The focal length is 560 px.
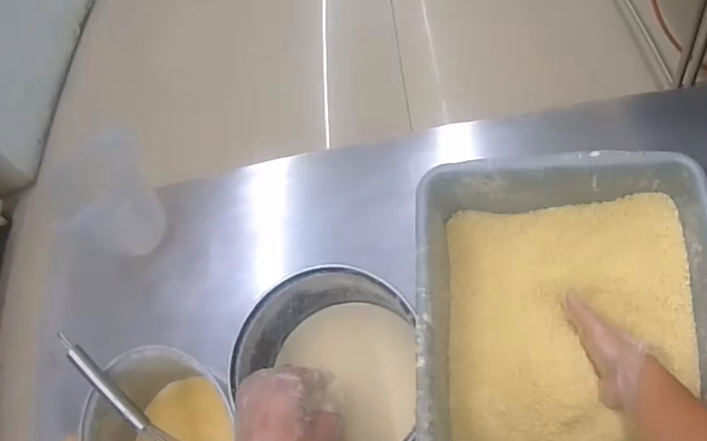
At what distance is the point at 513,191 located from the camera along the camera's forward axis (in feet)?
2.113

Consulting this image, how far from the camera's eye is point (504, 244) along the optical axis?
67.4cm

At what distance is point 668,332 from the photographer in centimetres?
55.4

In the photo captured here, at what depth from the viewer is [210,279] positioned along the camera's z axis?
896 mm

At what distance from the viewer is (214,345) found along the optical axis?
827mm

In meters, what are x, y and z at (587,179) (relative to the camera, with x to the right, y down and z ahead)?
(0.277, -0.049, 0.620)

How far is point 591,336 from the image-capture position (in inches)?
22.41

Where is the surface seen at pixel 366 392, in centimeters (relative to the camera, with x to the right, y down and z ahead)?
(1.1, 22.0, 69.5)

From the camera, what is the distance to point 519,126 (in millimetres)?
1005

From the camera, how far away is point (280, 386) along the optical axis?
21.87 inches

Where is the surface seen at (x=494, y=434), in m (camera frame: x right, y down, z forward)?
(0.147, 0.237, 0.567)

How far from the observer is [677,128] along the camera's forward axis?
786 millimetres
